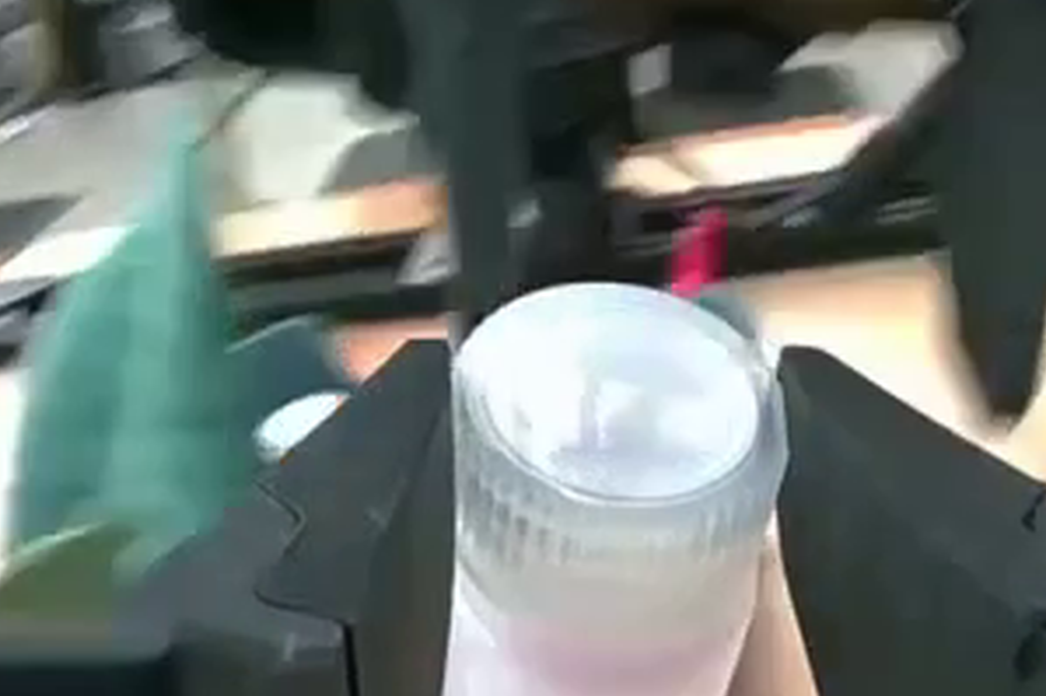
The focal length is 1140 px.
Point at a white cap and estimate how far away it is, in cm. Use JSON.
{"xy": [617, 389], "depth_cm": 9.8}
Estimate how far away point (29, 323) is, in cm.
64.5
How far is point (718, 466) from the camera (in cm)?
9.4
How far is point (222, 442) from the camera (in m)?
0.213
